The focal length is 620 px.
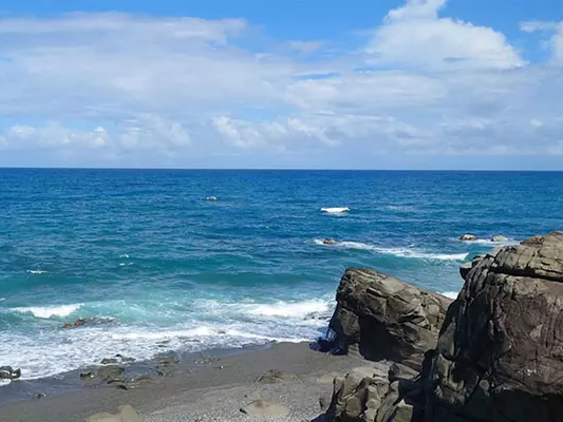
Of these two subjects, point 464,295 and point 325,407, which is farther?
point 325,407

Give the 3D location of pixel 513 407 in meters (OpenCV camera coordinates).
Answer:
(4.35, 3.69, 11.45)

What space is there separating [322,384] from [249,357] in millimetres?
4486

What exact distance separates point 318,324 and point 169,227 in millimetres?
37750

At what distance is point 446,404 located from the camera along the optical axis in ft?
41.6

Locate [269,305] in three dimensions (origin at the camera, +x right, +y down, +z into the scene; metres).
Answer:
(-0.62, 5.08, 33.11)

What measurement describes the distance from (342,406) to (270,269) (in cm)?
2714

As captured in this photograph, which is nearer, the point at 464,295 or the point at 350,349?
the point at 464,295

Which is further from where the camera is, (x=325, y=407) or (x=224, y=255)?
(x=224, y=255)

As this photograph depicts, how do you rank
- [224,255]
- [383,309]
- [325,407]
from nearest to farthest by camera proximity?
[325,407] < [383,309] < [224,255]

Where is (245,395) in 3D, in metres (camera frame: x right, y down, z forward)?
(-1.15, 5.90, 19.74)

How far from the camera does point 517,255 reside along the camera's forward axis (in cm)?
1275

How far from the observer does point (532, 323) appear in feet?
38.2

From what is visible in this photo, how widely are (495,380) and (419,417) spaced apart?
232cm

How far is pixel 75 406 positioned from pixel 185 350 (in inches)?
253

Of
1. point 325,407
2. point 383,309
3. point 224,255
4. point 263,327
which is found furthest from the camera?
point 224,255

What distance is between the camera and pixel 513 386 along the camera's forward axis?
1136cm

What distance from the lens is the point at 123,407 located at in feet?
60.7

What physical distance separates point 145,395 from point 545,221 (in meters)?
65.0

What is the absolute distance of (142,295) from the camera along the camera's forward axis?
35.0 meters

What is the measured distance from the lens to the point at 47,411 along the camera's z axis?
63.0 feet

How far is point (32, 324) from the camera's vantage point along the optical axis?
28933 millimetres

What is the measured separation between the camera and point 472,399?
12121mm
